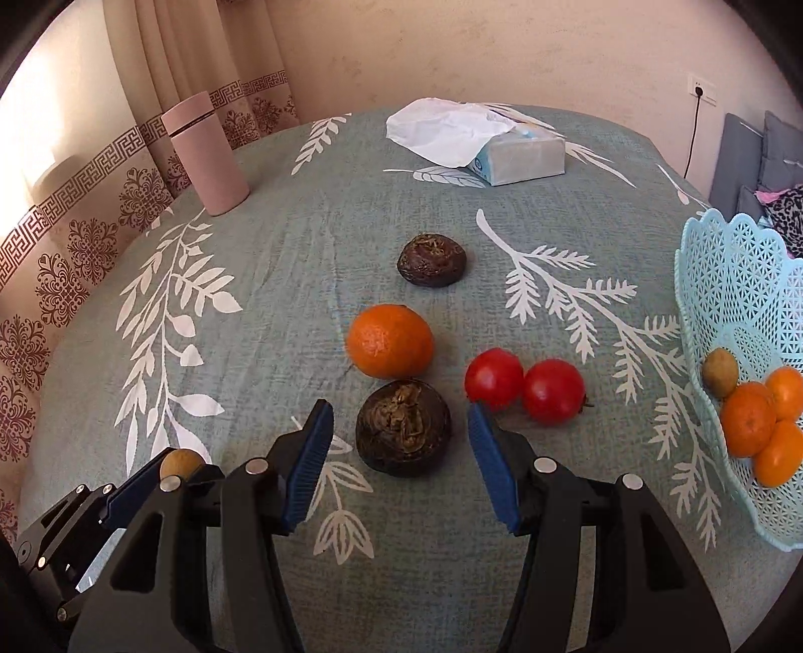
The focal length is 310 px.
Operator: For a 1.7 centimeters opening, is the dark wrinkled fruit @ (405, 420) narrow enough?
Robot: No.
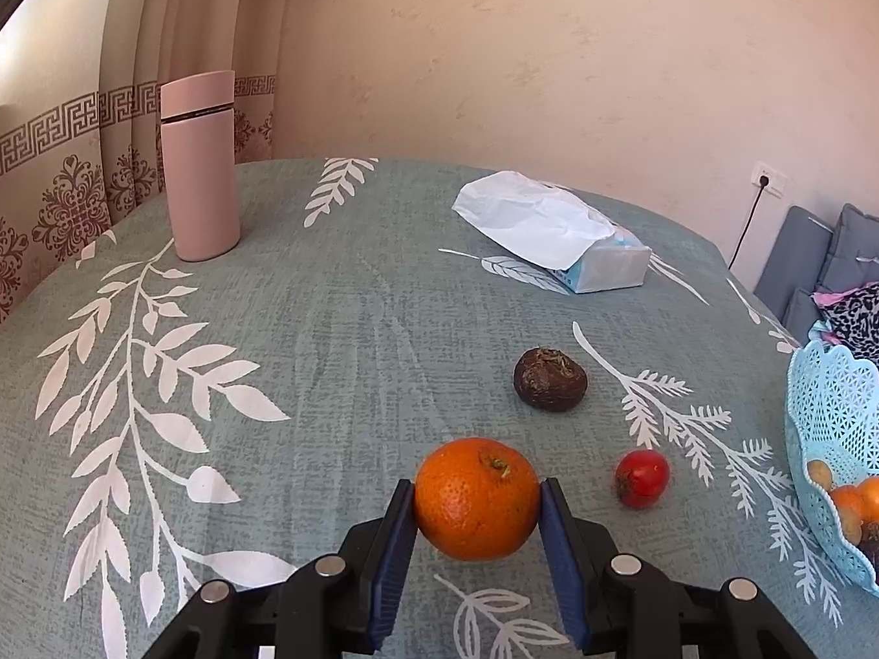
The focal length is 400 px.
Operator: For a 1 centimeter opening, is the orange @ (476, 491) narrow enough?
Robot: No.
